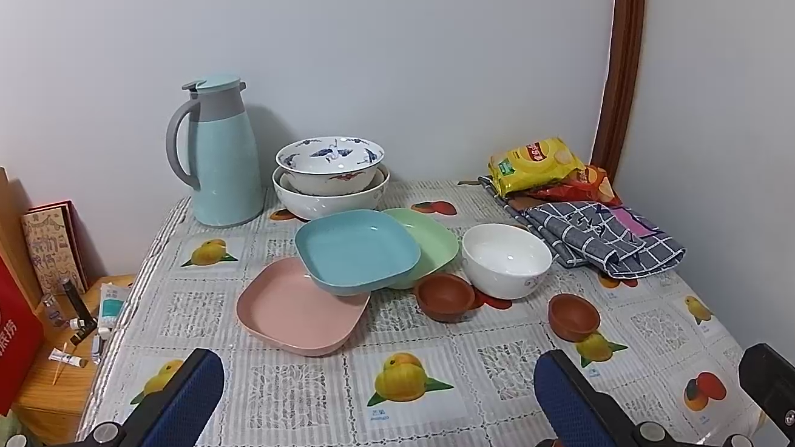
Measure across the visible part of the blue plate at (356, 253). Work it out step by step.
Real span ~ 13.7 cm
Opposite edges: (304, 265), (411, 237)
Span in the image = sqrt((411 - 304)**2 + (265 - 237)**2) = 111 px
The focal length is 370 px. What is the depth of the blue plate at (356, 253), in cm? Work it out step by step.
Distance from the camera = focal length * real span / span in the image = 370 * 13.7 / 111 = 45.7 cm
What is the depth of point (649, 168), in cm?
67.7
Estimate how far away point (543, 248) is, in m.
0.463
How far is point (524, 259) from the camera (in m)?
0.485
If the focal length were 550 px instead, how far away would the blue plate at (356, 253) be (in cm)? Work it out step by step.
Distance from the camera = focal length * real span / span in the image = 550 * 13.7 / 111 = 67.9 cm
